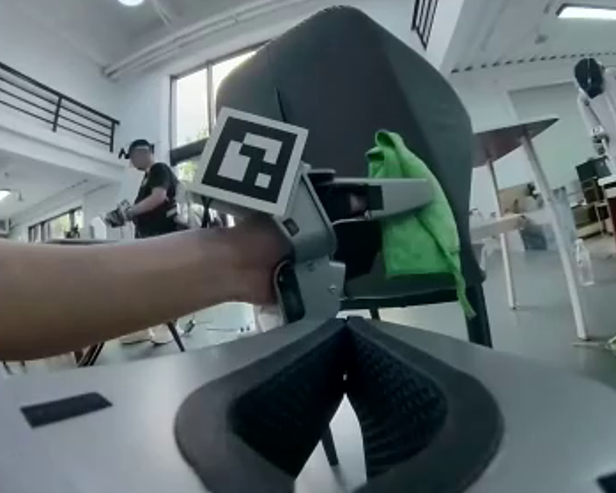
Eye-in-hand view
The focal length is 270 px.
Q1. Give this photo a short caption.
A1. Handheld gripper at work in a bright workshop

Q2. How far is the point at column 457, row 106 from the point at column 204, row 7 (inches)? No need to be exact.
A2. 227

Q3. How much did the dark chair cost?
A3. The photo doesn't show what the chair cost, so I can't tell.

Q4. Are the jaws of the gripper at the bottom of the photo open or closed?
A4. Closed at the tips

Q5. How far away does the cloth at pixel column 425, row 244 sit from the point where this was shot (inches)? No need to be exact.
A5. 9

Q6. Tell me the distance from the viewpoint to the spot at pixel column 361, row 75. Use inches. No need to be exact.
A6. 11

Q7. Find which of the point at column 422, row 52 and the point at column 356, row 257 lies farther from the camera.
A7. point at column 422, row 52

